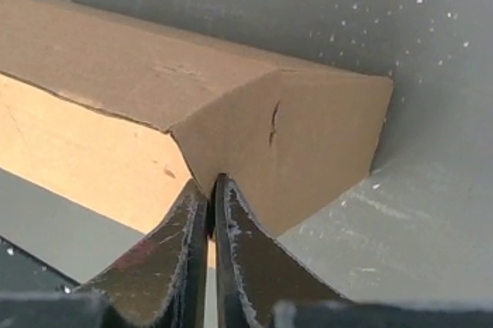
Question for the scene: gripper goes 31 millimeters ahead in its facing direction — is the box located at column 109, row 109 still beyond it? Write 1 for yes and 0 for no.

0

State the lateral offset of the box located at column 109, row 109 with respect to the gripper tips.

27 millimeters to the left.

